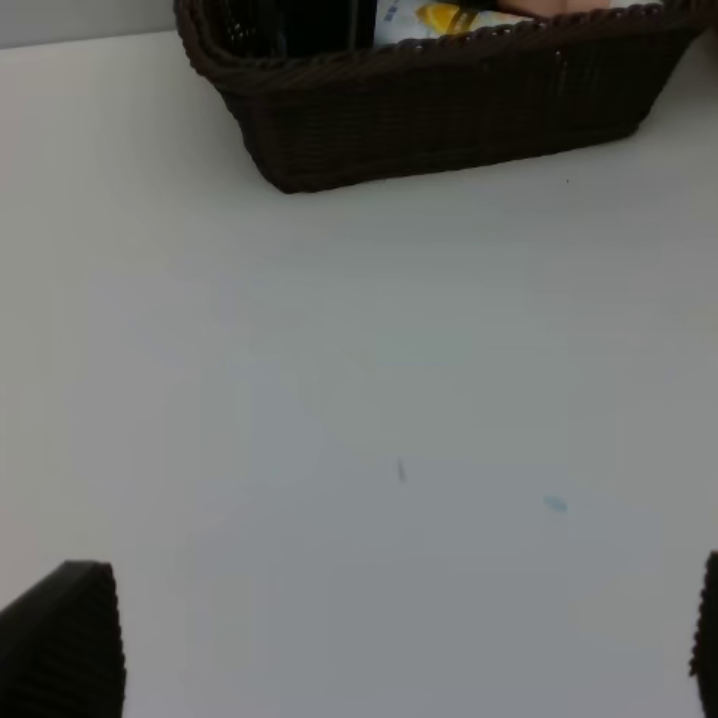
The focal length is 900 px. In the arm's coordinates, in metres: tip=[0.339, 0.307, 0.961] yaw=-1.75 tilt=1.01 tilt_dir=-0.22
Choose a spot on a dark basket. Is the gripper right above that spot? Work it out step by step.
Dark basket: pixel (450, 112)
Going straight down, the gripper lands: below the image
Offset right in the image ≈ 0.052 m
Offset up in the image ≈ 0.357 m
Image right, in the arm's axes = (cos(yaw), sin(yaw)) = (cos(-1.75), sin(-1.75)) = (-0.178, -0.984)
Image up, in the arm's axes = (-sin(yaw), cos(yaw)) = (0.984, -0.178)
Move = offset right * image right + offset up * image up = 0.052 * (-0.178, -0.984) + 0.357 * (0.984, -0.178) = (0.342, -0.115) m
Target = tip + move = (0.339, 0.307) + (0.342, -0.115) = (0.681, 0.192) m
Length of the move = sqrt(0.342^2 + (-0.115)^2) = 0.361 m
Lined up (within 0.02 m)? 0.361 >= 0.02, so no
